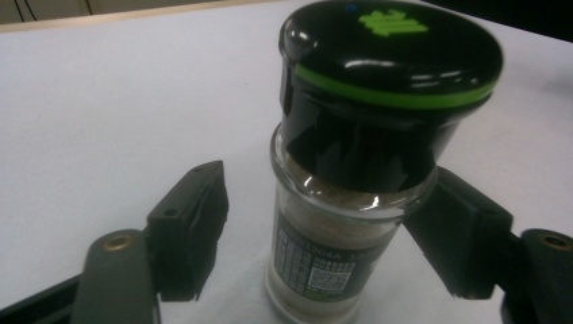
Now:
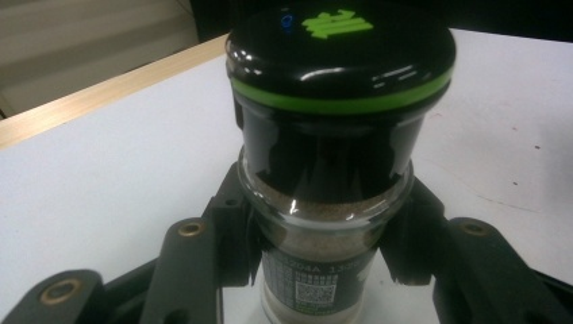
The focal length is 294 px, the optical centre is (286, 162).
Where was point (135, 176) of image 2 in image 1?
[251, 35]
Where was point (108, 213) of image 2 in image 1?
[239, 43]
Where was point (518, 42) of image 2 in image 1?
[513, 30]
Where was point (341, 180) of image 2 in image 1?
on the gripper
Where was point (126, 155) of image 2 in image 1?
[245, 27]
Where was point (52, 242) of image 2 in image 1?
[214, 46]
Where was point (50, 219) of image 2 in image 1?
[212, 39]
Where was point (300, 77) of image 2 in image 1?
moved
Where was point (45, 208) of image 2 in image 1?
[208, 36]
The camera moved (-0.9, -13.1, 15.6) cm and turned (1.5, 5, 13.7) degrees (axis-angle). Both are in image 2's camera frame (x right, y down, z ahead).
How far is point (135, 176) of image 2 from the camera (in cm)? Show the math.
Match in image 1: (251, 35)
Lens distortion: small
With the camera's turn undone = (251, 35) rotated by (-1.5, -5, -13.7) degrees = (197, 57)
Shift in y = 57 - 176 = -119 px
Pixels from centre = 57 - 162 = -105 px
Depth = (focal length × move down - pixels from centre × move ahead) / shift = (294 × (-13.1) - (-105) × 15.6) / (-119) = (-3851.4 - (-1638)) / (-119) = -2213.4 / (-119) = 18.6 cm
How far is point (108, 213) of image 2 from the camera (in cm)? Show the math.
Match in image 1: (239, 43)
Lens distortion: small
With the camera's turn undone = (239, 43) rotated by (-1.5, -5, -13.7) degrees = (187, 67)
Shift in y = 67 - 213 = -146 px
Pixels from centre = 67 - 162 = -95 px
Depth = (focal length × move down - pixels from centre × move ahead) / shift = (294 × (-13.1) - (-95) × 15.6) / (-146) = (-3851.4 - (-1482)) / (-146) = -2369.4 / (-146) = 16.2 cm
